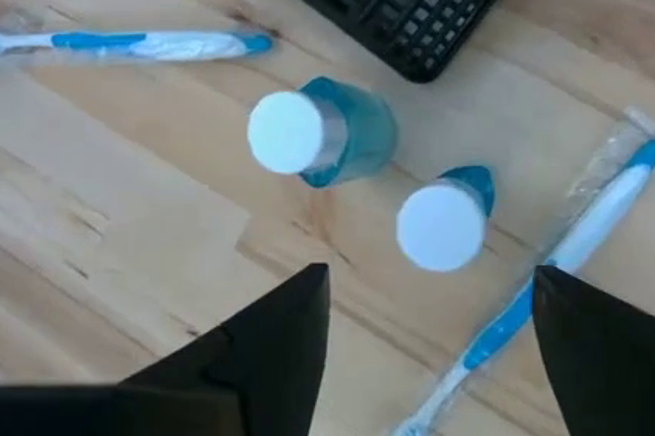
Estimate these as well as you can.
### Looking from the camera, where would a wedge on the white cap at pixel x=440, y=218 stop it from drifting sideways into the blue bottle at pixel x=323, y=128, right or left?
left

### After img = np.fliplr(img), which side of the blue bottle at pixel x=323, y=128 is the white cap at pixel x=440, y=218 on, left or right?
left

